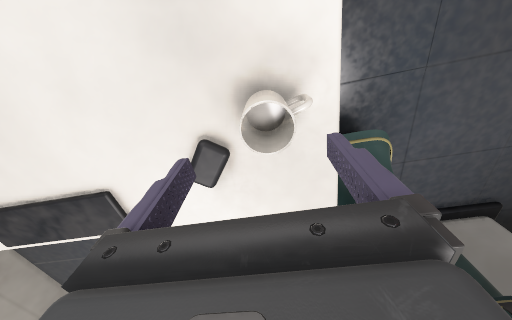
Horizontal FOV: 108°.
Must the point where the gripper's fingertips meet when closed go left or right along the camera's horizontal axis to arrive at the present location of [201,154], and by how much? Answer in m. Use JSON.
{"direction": "left", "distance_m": 0.111}

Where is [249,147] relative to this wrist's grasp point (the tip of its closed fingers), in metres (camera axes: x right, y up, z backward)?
(-0.011, 0.017, -0.140)

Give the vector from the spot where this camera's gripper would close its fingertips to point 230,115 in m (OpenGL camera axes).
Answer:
(-0.051, 0.084, -0.212)

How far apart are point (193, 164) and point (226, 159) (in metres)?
0.07

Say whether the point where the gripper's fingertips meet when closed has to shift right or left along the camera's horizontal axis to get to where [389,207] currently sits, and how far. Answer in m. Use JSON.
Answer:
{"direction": "right", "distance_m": 0.041}

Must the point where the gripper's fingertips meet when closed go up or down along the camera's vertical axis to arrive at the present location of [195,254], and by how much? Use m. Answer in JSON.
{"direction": "down", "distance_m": 0.032}

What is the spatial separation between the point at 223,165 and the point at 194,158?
0.200 feet

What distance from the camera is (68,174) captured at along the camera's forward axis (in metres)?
0.44

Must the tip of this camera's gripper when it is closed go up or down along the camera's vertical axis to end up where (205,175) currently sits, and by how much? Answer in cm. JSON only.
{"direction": "down", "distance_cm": 3.6}

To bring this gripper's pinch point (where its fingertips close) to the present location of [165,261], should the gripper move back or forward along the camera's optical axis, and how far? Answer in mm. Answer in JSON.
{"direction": "back", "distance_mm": 95}

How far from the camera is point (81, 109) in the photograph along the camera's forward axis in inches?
14.35

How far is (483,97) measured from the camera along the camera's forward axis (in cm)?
105.0

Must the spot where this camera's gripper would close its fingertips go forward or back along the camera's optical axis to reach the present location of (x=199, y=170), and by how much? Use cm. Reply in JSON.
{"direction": "forward", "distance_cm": 24.3}

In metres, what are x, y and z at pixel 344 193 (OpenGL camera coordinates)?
(0.408, -0.154, -0.859)

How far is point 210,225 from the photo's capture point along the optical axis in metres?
0.07

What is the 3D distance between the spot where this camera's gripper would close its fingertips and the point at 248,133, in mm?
179

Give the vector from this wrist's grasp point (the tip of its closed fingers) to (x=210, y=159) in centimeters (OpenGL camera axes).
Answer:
(-9.4, -0.2, -22.9)

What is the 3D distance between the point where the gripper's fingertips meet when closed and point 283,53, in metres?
0.24

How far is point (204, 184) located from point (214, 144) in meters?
0.10

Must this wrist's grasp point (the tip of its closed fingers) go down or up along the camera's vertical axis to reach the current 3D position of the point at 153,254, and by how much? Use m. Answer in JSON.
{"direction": "down", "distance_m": 0.033}
